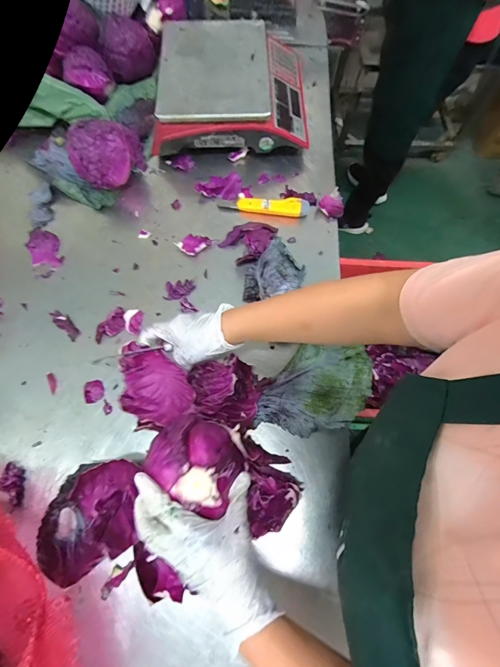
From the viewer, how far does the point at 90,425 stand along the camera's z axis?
0.53m

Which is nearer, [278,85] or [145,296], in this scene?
[145,296]

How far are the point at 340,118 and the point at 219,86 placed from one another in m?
1.21

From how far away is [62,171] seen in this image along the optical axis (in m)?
0.68

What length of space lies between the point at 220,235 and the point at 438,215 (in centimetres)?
143.5

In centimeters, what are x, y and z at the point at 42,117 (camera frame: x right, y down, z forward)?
(-42.8, -44.5, 68.3)

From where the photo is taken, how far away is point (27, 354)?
1.852 feet

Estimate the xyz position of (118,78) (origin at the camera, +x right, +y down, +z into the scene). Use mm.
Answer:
(-287, -558, 725)

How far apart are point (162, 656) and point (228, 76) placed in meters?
0.94

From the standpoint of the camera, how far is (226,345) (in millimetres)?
444

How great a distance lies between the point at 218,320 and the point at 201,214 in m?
0.33

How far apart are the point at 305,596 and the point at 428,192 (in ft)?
5.55

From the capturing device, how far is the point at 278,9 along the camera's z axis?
29.07 inches

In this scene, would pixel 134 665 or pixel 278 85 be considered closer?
pixel 134 665

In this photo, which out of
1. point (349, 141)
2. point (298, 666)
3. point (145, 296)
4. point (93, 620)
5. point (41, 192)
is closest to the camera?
point (298, 666)

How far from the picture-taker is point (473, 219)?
5.377ft

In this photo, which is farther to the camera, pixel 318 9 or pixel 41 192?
pixel 318 9

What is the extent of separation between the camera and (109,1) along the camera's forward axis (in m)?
0.67

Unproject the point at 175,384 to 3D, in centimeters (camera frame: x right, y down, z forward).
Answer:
(-11.7, 8.0, 52.0)

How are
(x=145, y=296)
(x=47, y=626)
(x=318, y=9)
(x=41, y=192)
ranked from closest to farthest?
(x=47, y=626) → (x=145, y=296) → (x=41, y=192) → (x=318, y=9)

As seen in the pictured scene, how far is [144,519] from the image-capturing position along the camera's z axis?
0.38m

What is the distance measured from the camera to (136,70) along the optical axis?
2.418 feet

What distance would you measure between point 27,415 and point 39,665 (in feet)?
1.03
